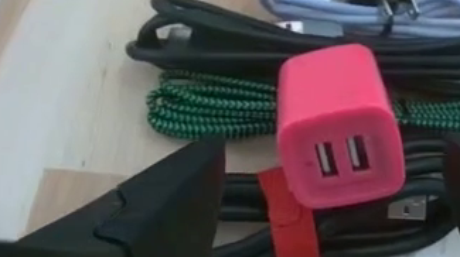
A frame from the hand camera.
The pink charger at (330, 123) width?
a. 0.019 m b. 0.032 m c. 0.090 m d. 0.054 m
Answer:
b
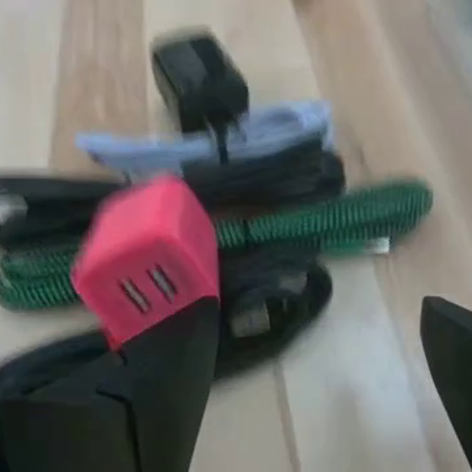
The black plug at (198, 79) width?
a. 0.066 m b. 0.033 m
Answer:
b
